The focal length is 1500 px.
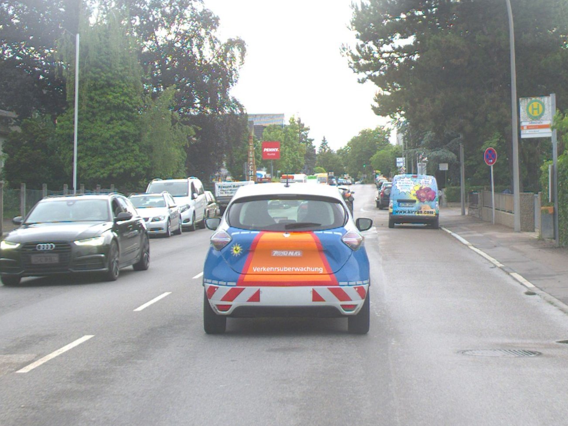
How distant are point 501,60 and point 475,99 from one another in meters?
2.55

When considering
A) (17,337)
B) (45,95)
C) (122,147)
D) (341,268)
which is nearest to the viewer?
(341,268)

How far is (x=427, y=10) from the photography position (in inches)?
2248

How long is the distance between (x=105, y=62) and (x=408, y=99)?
15300mm

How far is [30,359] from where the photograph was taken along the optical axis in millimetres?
13094

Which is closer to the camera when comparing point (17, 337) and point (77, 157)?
point (17, 337)

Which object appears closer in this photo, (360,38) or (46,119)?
(360,38)

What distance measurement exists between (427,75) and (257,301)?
4100 centimetres

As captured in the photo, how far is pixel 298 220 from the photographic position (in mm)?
14421

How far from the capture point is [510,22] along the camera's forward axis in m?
52.5

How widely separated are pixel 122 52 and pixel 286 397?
53336mm

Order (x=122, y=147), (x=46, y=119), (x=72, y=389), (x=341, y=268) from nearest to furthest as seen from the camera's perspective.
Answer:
(x=72, y=389) < (x=341, y=268) < (x=122, y=147) < (x=46, y=119)

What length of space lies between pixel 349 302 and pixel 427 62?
41.7 m

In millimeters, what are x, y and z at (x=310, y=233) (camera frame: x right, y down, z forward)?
(253, 193, 14440)

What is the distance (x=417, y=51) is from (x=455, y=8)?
2167 millimetres

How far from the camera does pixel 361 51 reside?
57166 mm

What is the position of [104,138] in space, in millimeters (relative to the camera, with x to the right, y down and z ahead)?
(-7431, -3070, 62127)

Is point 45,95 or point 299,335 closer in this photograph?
point 299,335

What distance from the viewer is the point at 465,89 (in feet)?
177

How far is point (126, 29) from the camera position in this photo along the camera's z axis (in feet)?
208

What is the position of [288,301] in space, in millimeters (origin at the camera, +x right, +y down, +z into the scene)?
(39, 846, 14355)

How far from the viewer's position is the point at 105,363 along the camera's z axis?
12759mm

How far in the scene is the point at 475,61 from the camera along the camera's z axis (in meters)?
54.8
